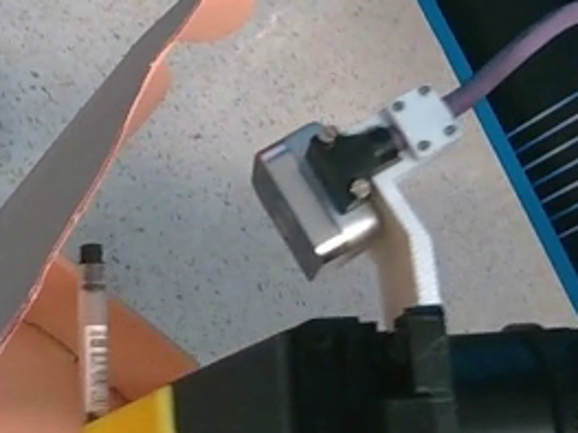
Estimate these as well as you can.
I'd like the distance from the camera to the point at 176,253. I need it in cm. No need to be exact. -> 44 centimetres
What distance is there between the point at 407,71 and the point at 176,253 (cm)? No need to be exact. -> 39 centimetres
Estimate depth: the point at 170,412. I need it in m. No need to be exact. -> 0.23 metres
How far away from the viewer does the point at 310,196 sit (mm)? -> 261 millimetres
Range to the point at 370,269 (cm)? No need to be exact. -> 57 centimetres
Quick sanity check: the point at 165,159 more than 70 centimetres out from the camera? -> nope
